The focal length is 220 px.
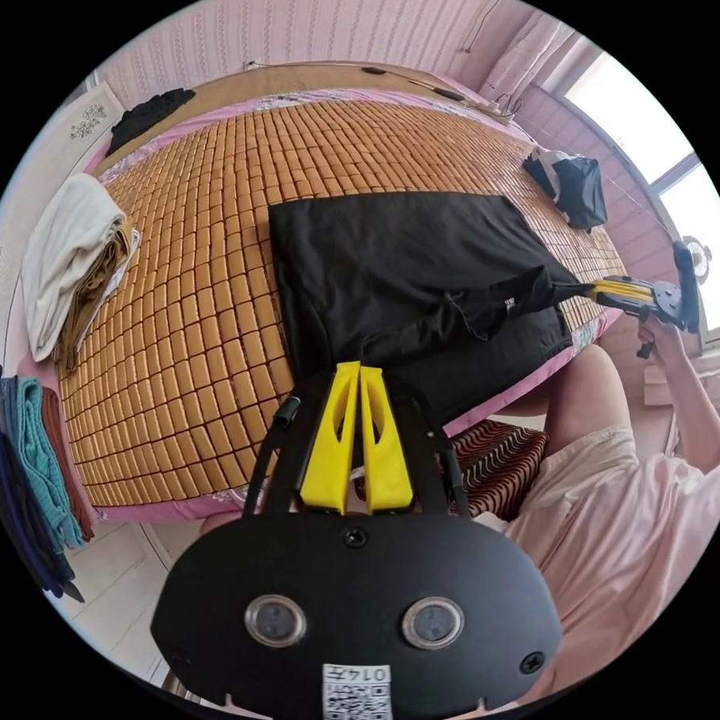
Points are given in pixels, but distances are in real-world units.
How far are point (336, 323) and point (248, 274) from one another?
0.14 m

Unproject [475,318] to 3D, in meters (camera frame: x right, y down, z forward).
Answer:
(0.157, -0.057, 0.273)

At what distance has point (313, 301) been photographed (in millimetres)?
249

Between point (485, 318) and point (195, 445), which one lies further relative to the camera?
point (485, 318)

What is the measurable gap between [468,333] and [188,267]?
0.40m

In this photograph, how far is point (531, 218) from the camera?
37.2 cm

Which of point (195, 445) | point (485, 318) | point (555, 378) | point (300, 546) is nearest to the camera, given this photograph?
point (300, 546)

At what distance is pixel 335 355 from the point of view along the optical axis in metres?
0.24

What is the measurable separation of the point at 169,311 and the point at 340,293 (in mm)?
235

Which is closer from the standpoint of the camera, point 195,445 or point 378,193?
point 195,445

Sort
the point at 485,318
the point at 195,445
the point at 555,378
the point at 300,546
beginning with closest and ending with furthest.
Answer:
the point at 300,546 → the point at 195,445 → the point at 485,318 → the point at 555,378

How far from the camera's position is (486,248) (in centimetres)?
30.2

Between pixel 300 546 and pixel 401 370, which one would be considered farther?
pixel 401 370

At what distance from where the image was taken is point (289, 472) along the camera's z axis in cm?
6.4

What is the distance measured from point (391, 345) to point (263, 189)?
329 millimetres

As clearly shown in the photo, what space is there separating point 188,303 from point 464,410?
1.281ft

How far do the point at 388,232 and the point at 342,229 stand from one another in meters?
0.07

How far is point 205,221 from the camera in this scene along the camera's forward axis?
0.844ft

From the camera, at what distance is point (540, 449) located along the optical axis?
0.29 metres

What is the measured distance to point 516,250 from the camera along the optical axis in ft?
1.04

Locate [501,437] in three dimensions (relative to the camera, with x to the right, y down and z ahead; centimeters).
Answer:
(29.0, 15.8, 38.1)

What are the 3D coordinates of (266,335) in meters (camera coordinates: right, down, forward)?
(-0.110, -0.029, 0.245)

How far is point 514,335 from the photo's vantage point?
0.29 m
